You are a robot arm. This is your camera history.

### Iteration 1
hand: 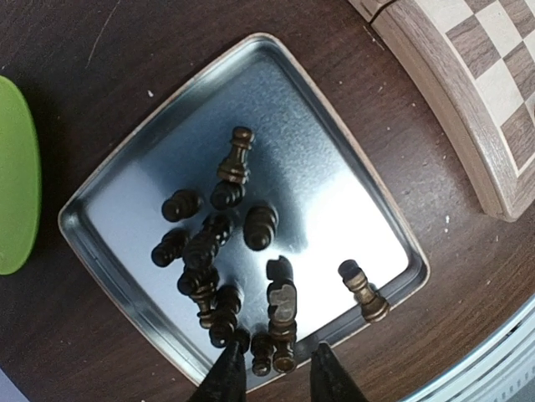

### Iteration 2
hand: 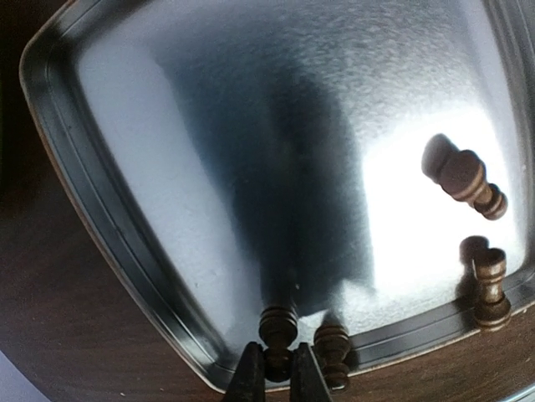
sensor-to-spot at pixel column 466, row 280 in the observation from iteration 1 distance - 16.2cm
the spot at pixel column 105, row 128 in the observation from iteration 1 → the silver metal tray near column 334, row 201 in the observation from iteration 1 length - 14.2cm
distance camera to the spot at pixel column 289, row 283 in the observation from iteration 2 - 10.1cm
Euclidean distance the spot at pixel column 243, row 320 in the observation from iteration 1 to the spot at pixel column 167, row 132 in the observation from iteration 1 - 12.0cm
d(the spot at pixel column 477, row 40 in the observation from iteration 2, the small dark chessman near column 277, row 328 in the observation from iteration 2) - 12.0cm
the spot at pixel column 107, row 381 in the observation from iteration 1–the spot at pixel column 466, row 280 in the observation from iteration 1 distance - 29.4cm
